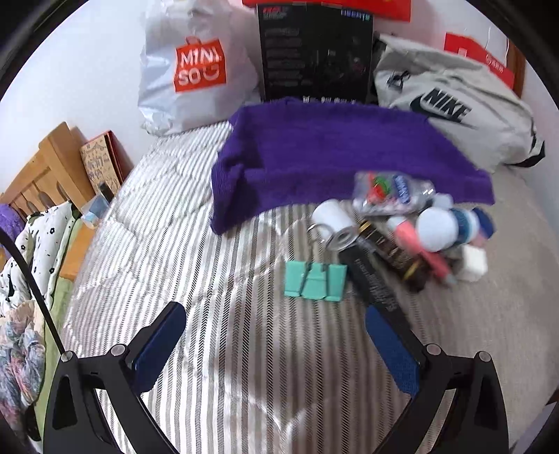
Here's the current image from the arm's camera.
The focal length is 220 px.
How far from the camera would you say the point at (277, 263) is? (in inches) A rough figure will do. 7in
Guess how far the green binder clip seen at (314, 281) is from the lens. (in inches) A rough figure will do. 6in
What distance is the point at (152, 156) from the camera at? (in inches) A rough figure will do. 12in
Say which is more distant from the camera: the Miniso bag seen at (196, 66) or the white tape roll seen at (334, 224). the Miniso bag
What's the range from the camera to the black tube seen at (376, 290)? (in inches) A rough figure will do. 5in
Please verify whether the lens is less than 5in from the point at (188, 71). no
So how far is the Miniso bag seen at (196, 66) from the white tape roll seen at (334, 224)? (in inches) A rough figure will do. 12in
